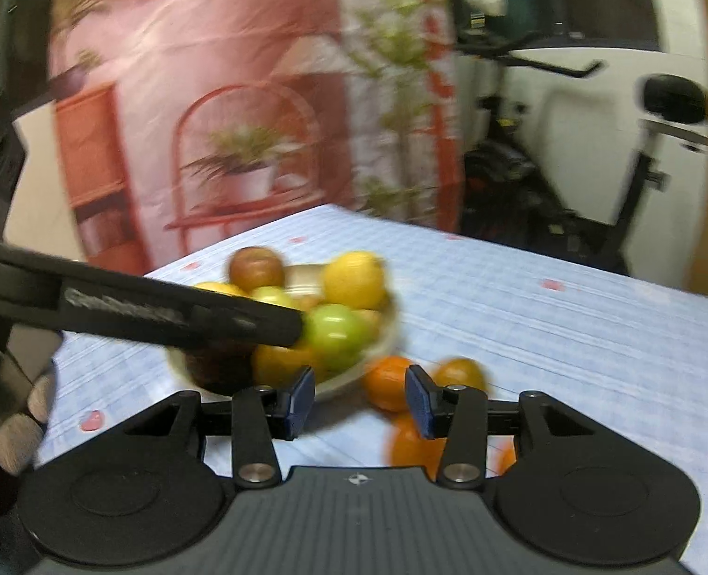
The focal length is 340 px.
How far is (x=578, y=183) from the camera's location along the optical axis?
3.480ft

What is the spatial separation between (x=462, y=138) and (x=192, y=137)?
112.2cm

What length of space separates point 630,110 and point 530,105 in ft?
1.518

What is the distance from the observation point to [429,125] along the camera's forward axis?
102.5 cm

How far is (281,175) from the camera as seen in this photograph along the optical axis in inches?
36.18

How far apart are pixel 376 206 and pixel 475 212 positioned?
41.7 cm

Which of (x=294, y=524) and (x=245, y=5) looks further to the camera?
(x=245, y=5)

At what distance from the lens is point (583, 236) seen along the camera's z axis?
832 mm

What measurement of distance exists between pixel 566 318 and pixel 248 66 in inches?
35.51

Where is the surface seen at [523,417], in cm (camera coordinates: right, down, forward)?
(4.3, 3.3, 7.6)

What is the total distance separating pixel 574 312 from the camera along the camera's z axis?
0.280m

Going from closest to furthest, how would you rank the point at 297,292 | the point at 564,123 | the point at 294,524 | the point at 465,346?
the point at 294,524 < the point at 465,346 < the point at 297,292 < the point at 564,123

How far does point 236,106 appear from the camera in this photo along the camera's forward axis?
784mm

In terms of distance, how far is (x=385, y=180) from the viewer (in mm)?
1049

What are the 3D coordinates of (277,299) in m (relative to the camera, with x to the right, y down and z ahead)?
(-0.057, 0.009, 0.254)

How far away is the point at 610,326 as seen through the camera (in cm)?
25.3

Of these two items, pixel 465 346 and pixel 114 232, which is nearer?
pixel 465 346

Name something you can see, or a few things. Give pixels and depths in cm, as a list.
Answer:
- plate (385, 343): 23.5 cm
- orange (385, 382): 19.9 cm
